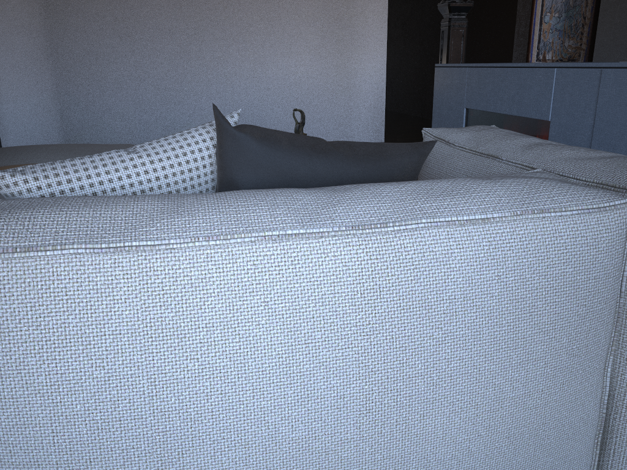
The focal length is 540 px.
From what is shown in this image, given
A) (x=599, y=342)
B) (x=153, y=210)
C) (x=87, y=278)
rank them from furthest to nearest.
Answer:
(x=599, y=342)
(x=153, y=210)
(x=87, y=278)

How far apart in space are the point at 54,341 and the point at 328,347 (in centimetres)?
36

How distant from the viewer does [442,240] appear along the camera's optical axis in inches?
31.0

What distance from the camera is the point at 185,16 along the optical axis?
17.5 ft

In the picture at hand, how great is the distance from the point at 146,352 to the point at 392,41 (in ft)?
32.6

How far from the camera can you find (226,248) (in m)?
0.73

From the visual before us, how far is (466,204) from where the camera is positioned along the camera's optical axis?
0.83 metres

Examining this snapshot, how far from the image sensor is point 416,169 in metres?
1.11

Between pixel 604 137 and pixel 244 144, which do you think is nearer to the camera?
pixel 244 144

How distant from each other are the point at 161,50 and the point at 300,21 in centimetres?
143

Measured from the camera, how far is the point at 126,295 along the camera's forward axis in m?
0.70

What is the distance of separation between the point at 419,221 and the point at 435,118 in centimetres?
331

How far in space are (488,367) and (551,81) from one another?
7.24 feet

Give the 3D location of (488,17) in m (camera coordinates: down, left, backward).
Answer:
(-2.69, -2.13, -6.59)

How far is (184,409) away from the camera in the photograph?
0.73 meters

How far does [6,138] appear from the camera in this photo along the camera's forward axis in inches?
209

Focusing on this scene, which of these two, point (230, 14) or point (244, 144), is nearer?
point (244, 144)

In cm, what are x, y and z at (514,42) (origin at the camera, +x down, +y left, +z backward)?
(-221, -227, -612)

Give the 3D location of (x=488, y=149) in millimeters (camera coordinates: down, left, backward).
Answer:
(-231, -456, -1411)

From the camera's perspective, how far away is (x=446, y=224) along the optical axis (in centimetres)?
79

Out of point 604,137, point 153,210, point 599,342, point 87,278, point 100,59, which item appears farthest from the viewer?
point 100,59

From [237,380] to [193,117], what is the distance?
17.2 ft

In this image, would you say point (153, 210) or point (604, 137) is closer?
point (153, 210)
